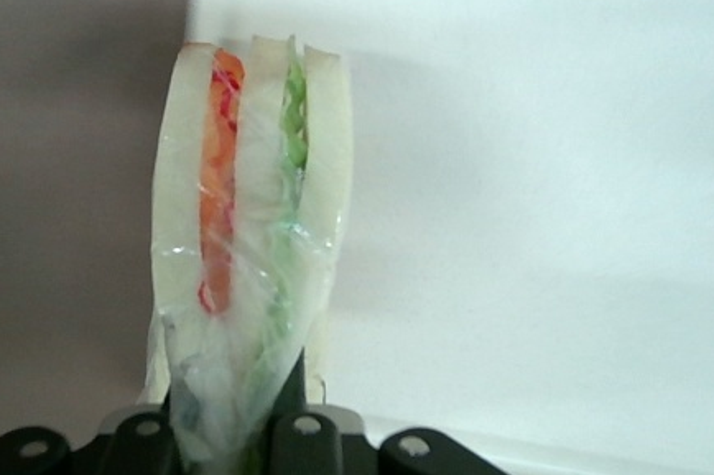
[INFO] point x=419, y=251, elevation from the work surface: 0.0 inches.
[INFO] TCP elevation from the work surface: 3.6 inches.
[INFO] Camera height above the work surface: 9.1 inches.
